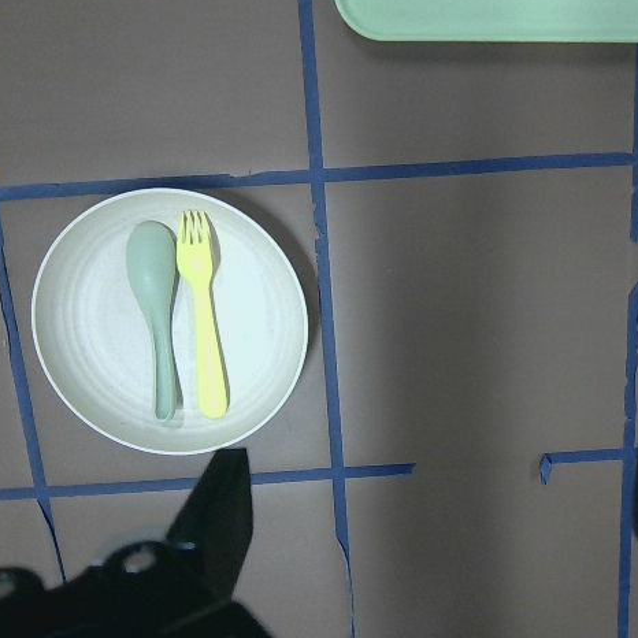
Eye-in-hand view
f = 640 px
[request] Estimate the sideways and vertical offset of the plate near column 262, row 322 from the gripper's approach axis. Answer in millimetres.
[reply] left 119, down 40
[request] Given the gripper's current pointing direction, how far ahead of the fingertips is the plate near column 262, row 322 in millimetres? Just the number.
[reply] 323
